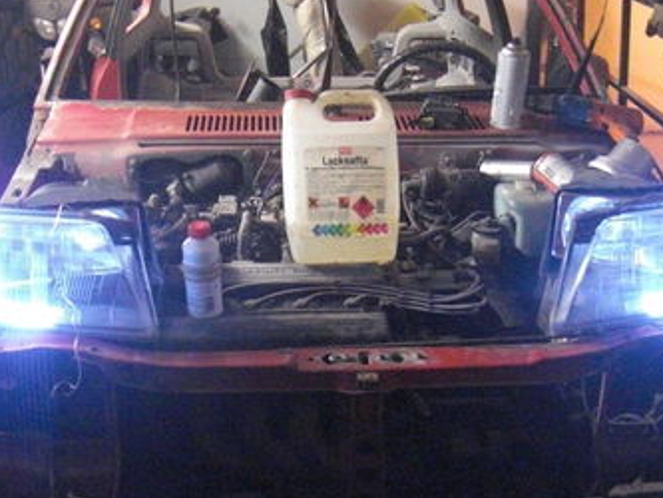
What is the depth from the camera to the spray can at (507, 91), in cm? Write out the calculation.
Edge pixels: (516, 40), (504, 131)
True size parallel to the image plane: about 19.7 cm
Size in pixels = sqrt((516 - 504)^2 + (131 - 40)^2) = 92 px
Focal length: about 1030 px
Distance from the camera = focal length * true size / size in pixels = 1030 * 19.7 / 92 = 220.6 cm
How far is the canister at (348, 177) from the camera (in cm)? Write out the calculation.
Edge pixels: (340, 89), (340, 266)
True size parallel to the image plane: about 30.7 cm
Size in pixels = 266 - 89 = 177 px
Distance from the camera = focal length * true size / size in pixels = 1030 * 30.7 / 177 = 178.6 cm
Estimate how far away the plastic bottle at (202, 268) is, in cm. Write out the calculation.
Edge pixels: (199, 218), (203, 318)
True size parallel to the image plane: about 15.6 cm
Size in pixels = sqrt((203 - 199)^2 + (318 - 218)^2) = 100 px
Distance from the camera = focal length * true size / size in pixels = 1030 * 15.6 / 100 = 160.7 cm
